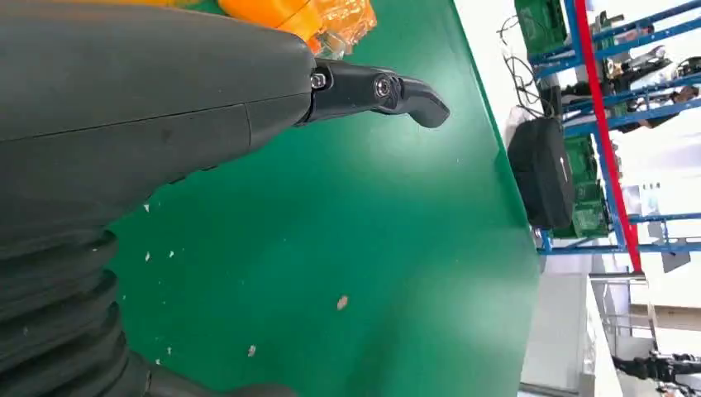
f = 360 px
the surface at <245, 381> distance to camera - 11.2 inches
